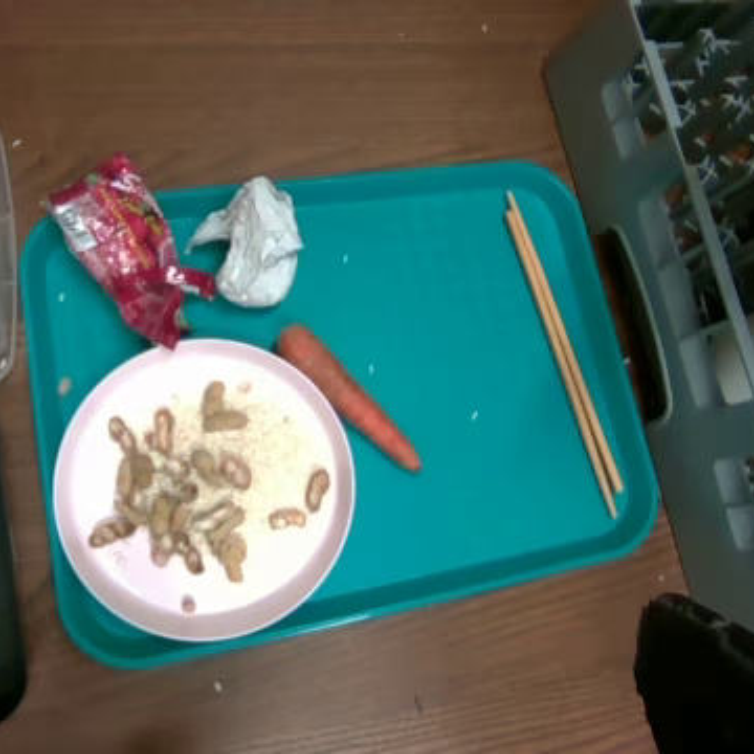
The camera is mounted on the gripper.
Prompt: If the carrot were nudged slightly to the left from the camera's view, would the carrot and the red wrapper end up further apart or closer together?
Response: Closer together.

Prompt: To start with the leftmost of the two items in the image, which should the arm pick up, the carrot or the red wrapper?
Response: The red wrapper.

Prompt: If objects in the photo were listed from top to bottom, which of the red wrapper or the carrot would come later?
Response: The carrot.

